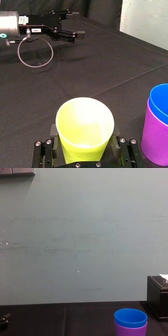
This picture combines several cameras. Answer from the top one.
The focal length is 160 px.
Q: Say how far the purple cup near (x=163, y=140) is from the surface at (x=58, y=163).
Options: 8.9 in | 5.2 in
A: 5.2 in
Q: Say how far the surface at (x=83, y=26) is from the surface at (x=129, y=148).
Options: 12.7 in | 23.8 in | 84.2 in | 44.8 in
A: 23.8 in
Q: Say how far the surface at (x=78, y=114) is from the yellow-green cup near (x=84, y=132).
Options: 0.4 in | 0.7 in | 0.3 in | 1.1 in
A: 1.1 in
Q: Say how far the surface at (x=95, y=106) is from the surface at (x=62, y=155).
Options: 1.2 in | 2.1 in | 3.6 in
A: 3.6 in
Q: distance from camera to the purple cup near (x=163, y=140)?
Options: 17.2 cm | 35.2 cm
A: 17.2 cm
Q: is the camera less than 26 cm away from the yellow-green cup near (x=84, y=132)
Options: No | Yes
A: Yes
